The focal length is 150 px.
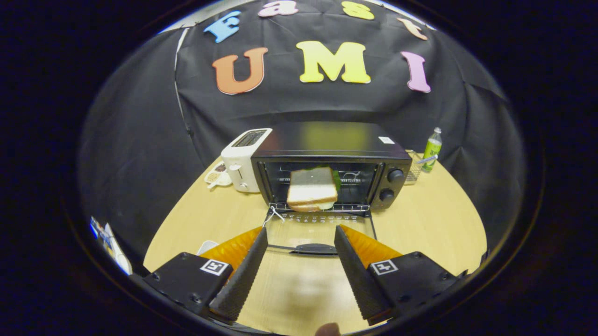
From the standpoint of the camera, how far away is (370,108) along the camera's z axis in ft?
2.050

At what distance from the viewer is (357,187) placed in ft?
1.345

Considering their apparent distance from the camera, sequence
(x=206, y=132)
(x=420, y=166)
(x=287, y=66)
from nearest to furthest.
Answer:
(x=420, y=166) < (x=287, y=66) < (x=206, y=132)

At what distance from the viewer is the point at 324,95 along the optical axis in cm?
61.8

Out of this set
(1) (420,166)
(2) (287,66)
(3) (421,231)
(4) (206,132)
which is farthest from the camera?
(4) (206,132)

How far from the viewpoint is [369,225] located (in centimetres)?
32.2

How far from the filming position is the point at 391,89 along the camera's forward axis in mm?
548

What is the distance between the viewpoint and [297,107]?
655 mm

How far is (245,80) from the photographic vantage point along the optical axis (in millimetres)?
574

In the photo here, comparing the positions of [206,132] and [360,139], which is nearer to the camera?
[360,139]

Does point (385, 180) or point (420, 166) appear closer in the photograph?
point (385, 180)

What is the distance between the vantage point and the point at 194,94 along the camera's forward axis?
55.8 centimetres

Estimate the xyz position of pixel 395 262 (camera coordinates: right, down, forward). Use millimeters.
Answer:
(56, 65, 61)

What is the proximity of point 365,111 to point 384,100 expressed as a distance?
13.5cm

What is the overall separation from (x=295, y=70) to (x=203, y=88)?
0.512m

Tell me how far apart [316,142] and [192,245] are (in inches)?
17.13

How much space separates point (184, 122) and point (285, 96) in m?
0.608

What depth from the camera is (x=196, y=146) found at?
72.8 centimetres

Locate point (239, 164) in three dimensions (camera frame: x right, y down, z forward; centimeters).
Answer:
(-17.3, -2.0, 38.3)

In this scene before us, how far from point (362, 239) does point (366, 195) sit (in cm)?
23.8

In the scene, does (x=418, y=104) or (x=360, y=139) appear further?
(x=418, y=104)

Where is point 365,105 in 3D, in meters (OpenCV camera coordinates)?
(0.302, -0.364, 0.621)

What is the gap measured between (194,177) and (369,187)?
0.974 metres
